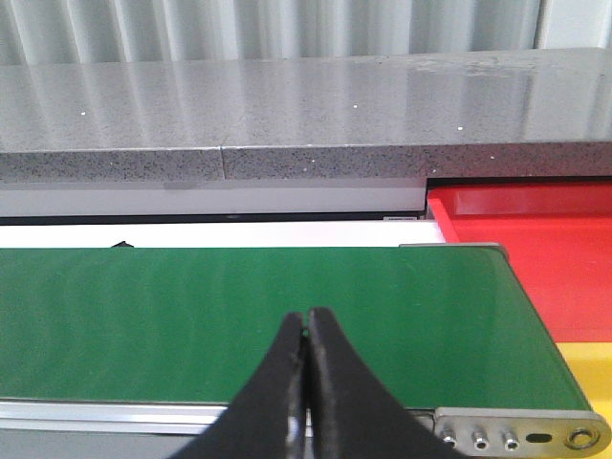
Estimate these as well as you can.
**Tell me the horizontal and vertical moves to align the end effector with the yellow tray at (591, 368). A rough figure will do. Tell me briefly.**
18cm to the right and 13cm down should do it.

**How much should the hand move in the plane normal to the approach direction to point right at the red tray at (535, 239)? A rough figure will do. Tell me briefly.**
Go 24cm to the right and 12cm down.

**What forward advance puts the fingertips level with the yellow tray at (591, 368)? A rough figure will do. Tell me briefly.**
15cm ahead.

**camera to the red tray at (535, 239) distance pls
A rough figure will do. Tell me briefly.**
Close to 49cm.

